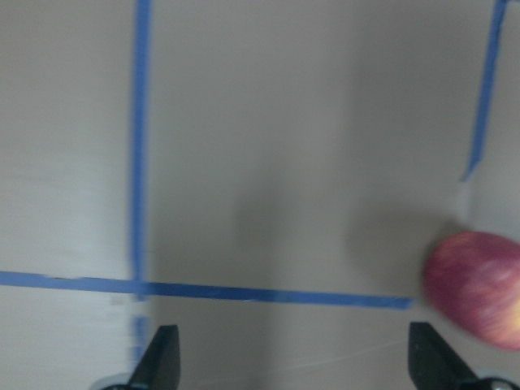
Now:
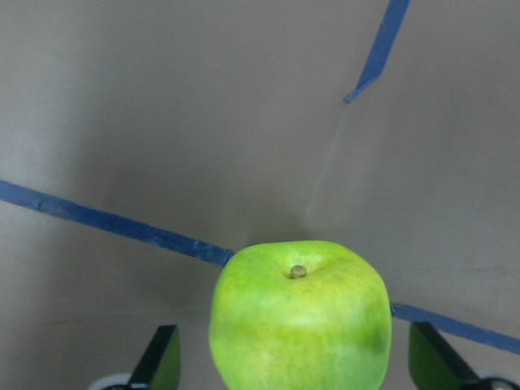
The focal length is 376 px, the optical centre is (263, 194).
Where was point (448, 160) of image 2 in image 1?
out of view
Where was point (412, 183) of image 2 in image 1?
out of view
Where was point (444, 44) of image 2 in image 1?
out of view
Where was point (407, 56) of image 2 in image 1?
out of view
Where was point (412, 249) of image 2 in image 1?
out of view
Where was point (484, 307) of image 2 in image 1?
out of view
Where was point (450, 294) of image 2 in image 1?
out of view
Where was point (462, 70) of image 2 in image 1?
out of view
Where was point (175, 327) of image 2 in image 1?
on the gripper
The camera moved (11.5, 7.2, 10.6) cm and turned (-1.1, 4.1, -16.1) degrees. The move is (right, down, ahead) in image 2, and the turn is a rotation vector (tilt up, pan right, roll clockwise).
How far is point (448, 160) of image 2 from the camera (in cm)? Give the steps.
In image 1: out of view, so can't triangulate
Estimated depth: about 20.4 cm
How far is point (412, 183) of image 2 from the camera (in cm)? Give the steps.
In image 1: out of view, so can't triangulate
Estimated depth: about 20.5 cm
